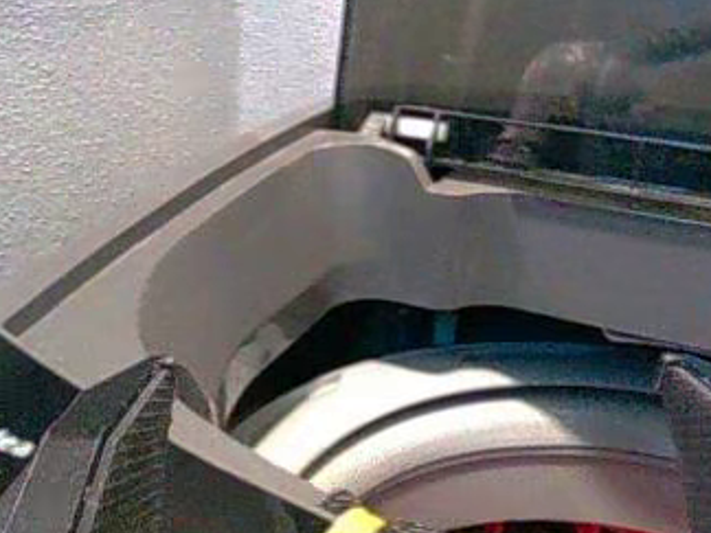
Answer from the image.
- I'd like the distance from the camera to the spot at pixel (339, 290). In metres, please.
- Approximately 0.488 m.
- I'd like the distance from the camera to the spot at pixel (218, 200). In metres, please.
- Approximately 0.399 m.
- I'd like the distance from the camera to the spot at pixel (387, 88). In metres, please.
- Approximately 0.512 m.
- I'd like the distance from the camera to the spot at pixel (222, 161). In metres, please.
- Approximately 0.426 m.
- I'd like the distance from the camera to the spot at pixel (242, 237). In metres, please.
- Approximately 0.409 m.
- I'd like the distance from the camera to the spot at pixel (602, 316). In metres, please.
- Approximately 0.485 m.
